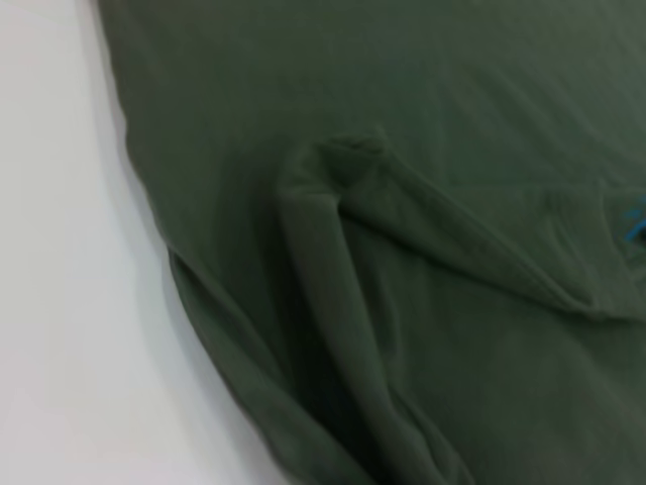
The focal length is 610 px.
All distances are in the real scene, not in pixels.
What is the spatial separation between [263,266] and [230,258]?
0.53 inches

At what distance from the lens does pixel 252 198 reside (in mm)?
257

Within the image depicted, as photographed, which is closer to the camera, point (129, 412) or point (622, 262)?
point (129, 412)

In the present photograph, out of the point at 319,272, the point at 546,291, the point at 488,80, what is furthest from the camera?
the point at 488,80

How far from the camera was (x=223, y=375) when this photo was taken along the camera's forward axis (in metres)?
0.21

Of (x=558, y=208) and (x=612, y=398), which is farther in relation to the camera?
(x=558, y=208)

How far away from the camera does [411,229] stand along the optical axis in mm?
278

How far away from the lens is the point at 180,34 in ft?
0.96

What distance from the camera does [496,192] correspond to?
0.32 metres

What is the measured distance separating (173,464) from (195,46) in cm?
19.2

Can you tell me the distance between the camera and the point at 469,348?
0.846ft

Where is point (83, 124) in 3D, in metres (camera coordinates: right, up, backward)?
(-0.092, 0.048, -0.244)

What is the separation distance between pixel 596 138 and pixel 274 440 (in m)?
0.30

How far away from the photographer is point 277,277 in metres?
0.24

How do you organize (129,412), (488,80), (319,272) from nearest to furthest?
1. (129,412)
2. (319,272)
3. (488,80)

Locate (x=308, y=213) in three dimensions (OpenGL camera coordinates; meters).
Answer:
(-0.003, 0.013, -0.250)

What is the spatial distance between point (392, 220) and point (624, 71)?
0.29m

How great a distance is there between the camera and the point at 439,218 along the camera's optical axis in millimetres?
285

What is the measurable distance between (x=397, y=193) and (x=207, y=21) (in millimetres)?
127

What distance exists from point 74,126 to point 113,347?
0.09 m

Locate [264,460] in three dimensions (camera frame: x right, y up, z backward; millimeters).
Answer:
(-17, -69, -200)

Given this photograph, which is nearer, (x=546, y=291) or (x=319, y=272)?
(x=319, y=272)

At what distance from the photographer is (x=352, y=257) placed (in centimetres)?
25.9
